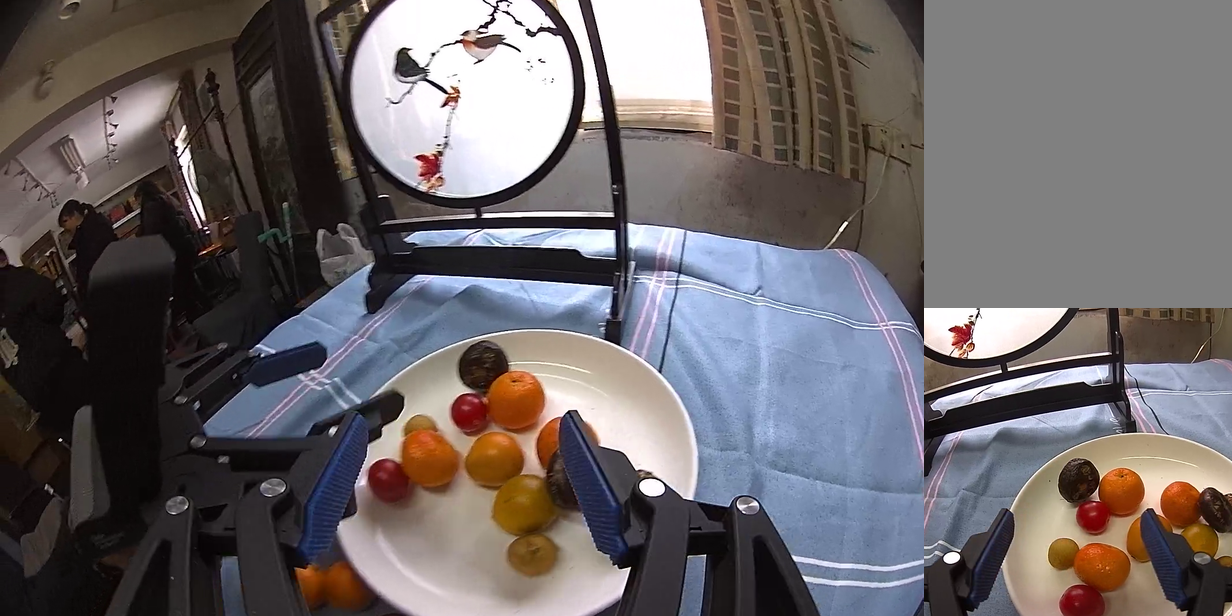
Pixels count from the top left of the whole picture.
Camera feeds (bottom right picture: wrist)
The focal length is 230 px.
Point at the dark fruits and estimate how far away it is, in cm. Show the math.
Location: (1079, 480)
Edges: (1064, 499), (1091, 462)
Size in pixels = √((1091 − 1064)² + (499 − 462)²) = 46 px
Physical size ≈ 4.4 cm
Distance = focal length × physical size / size in pixels = 230 × 4.4 / 46 = 22.0 cm
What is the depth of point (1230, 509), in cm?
15.8
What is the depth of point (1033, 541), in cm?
19.7
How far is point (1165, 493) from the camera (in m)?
0.197
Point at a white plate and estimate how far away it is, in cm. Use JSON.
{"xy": [1154, 448], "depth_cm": 26.6}
